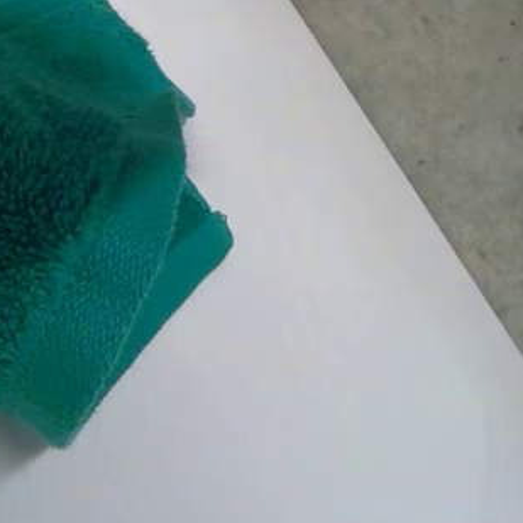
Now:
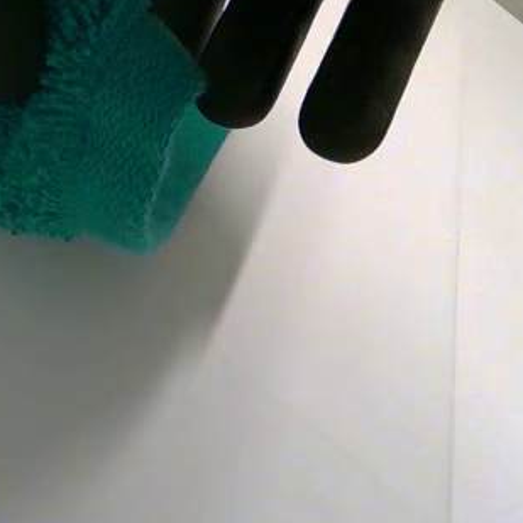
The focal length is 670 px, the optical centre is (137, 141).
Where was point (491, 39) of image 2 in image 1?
[505, 397]
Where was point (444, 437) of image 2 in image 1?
out of view
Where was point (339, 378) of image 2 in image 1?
out of view
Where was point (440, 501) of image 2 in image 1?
out of view
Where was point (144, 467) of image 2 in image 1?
out of view
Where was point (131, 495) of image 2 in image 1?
out of view
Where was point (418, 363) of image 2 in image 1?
out of view
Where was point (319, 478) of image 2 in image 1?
out of view
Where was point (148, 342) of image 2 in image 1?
out of view
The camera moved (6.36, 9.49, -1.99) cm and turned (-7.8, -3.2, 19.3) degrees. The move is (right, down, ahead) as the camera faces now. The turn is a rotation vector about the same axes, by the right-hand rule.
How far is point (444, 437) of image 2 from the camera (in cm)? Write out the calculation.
In image 1: out of view, so can't triangulate
Estimated depth ≈ 18.9 cm
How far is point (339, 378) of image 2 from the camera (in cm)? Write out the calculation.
In image 1: out of view, so can't triangulate
Estimated depth ≈ 18.1 cm
